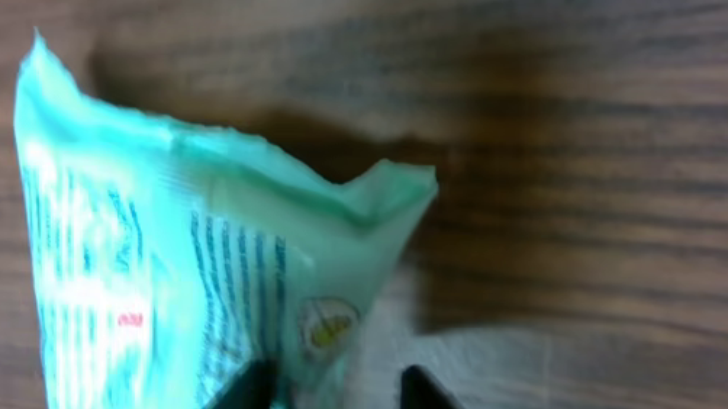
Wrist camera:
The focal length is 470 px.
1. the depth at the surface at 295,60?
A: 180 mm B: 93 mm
B
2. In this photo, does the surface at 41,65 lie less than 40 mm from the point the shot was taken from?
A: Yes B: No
B
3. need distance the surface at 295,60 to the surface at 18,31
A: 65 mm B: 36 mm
A
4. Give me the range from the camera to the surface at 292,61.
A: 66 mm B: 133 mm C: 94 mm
C
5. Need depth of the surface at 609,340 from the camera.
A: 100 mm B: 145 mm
A
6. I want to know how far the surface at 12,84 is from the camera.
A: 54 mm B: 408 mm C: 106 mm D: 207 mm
C
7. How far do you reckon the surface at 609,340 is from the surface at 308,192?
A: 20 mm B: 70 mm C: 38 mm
B
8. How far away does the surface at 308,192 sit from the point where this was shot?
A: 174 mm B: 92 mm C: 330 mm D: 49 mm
B
